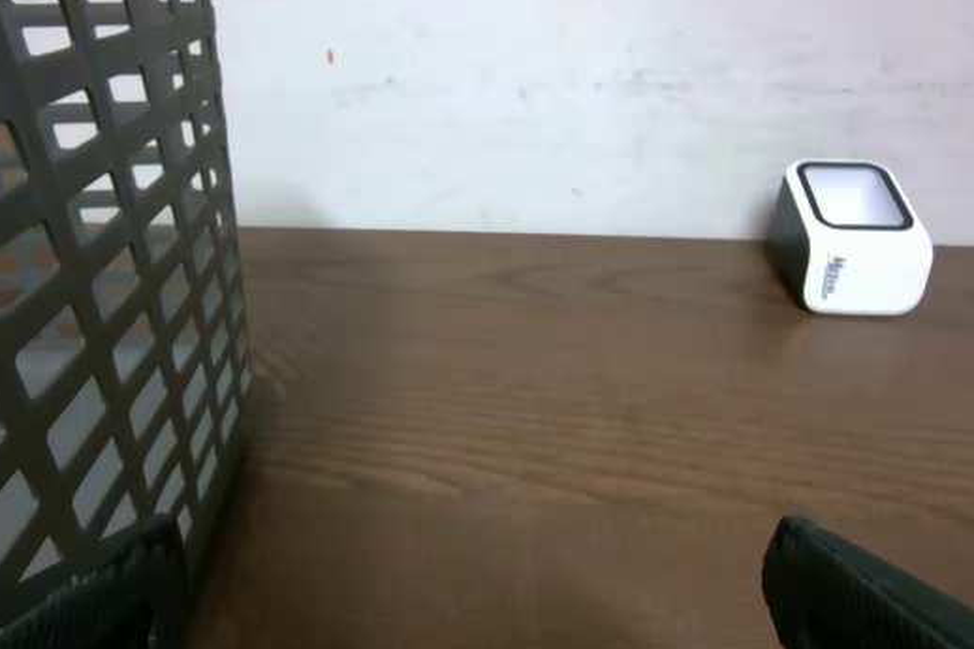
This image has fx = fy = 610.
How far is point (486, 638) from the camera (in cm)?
25.5
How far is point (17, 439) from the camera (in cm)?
13.6
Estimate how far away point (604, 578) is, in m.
0.279
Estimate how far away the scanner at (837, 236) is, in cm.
48.7
